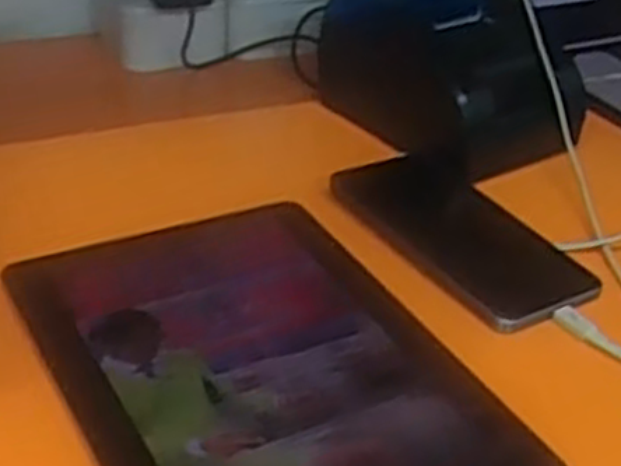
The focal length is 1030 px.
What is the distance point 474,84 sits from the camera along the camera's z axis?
0.622 meters

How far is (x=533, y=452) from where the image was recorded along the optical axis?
417 mm

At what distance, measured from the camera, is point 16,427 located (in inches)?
17.25

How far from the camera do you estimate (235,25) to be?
2.545ft

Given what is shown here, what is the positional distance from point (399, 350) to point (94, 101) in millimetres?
430

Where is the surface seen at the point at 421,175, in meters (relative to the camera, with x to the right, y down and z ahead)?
(0.070, -0.036, 0.647)

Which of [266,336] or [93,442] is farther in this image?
[266,336]

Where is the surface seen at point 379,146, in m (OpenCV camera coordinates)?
(0.045, -0.056, 0.659)

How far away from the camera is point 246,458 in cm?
41.8

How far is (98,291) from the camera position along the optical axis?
50.8 centimetres

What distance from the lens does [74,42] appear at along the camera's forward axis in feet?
2.649

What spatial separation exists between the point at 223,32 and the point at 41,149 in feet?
0.585

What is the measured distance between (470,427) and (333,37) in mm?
340

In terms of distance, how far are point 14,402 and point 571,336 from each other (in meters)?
0.259

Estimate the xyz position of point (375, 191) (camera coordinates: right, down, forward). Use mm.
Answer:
(42, -27, 669)

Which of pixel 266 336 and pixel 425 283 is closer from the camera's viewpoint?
pixel 266 336

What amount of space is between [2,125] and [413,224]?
0.343 m

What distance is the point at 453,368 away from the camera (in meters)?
0.459

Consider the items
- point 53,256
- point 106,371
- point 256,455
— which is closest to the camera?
point 256,455

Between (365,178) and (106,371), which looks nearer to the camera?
(106,371)

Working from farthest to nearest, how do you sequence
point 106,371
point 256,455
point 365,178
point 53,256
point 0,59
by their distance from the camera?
point 0,59
point 365,178
point 53,256
point 106,371
point 256,455

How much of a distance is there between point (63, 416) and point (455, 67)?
318mm

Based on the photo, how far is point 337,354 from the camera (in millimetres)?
468
